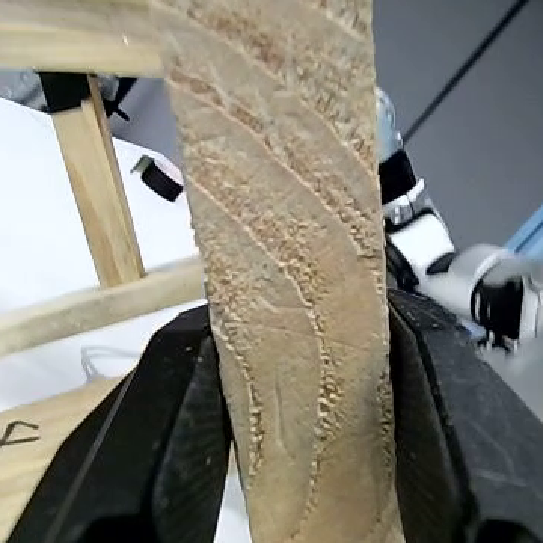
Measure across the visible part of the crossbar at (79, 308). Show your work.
Actual span ≈ 2.3 cm
Edges: (74, 291), (86, 330)
Apparent span = √((86 - 74)² + (330 - 291)²) = 41 px
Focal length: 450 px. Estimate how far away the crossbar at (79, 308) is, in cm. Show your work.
Distance from the camera = focal length × actual span / apparent span = 450 × 2.3 / 41 = 25.2 cm
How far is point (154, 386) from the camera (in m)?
0.07
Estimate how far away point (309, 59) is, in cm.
6.8
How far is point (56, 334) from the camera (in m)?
0.25
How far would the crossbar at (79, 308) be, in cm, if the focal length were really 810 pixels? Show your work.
Distance from the camera = focal length × actual span / apparent span = 810 × 2.3 / 41 = 45.4 cm
